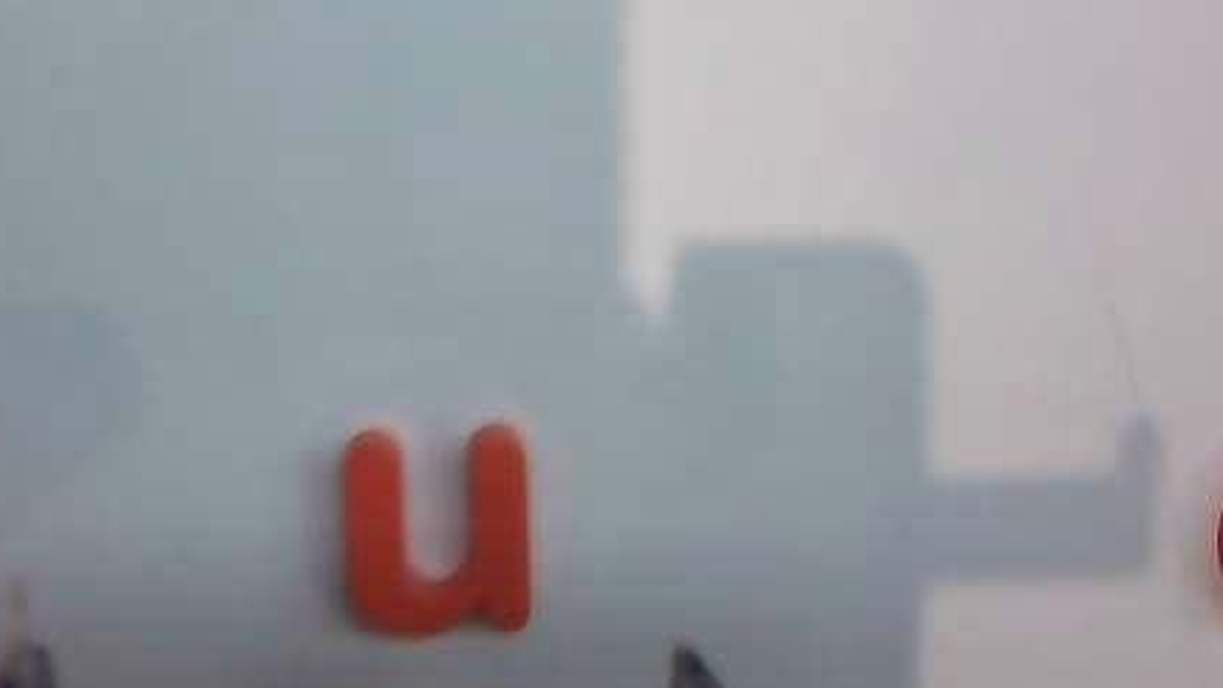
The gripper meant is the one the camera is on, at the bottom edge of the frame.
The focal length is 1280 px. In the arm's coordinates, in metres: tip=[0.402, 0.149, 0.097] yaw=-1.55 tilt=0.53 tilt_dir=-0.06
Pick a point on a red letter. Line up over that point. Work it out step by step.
Red letter: at (494, 587)
Spot straight below the gripper: (385, 474)
Error right in the picture ≈ 0.013 m
Error up in the picture ≈ -0.014 m
Picture right, in the arm's axes = (cos(yaw), sin(yaw)) = (cos(-1.55), sin(-1.55)) = (0.021, -1.000)
Picture up, in the arm's axes = (-sin(yaw), cos(yaw)) = (1.000, 0.021)
Move = error right × picture right + error up × picture up = 0.013 × (0.021, -1.000) + (-0.014) × (1.000, 0.021) = (-0.014, -0.013) m
New position = tip + move = (0.402, 0.149) + (-0.014, -0.013) = (0.388, 0.136) m
Distance to move = √((-0.014)² + (-0.013)²) = 0.019 m
Lined up already (within 0.02 m)? 0.019 < 0.02, so yes
